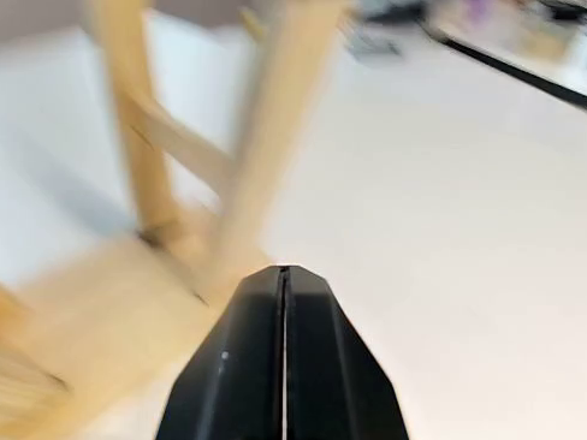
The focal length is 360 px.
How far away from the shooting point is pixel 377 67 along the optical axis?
0.553 m

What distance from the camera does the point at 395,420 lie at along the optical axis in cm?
5.6

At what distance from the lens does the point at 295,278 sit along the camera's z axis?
0.084m

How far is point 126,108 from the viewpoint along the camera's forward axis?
224 mm

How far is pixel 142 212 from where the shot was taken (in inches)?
11.36

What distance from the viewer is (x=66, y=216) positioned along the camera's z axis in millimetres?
323

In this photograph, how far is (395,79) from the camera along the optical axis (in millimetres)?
531

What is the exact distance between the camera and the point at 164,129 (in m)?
0.212

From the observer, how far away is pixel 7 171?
36.1 centimetres
